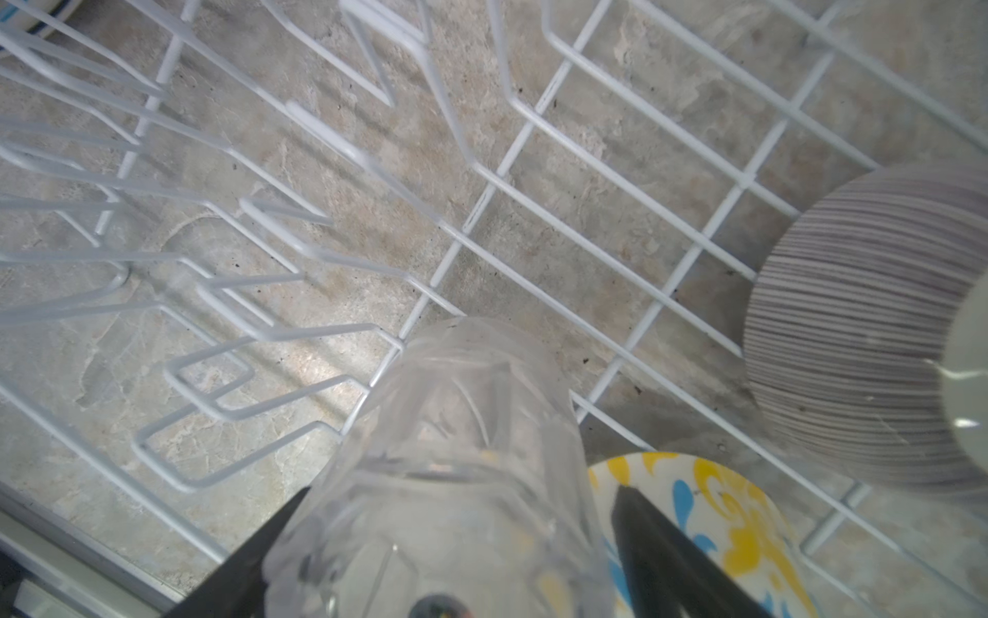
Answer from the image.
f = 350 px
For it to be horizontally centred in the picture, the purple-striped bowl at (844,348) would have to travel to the left.
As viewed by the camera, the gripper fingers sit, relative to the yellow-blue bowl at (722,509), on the left.
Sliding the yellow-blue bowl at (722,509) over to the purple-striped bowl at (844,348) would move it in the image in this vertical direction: up.
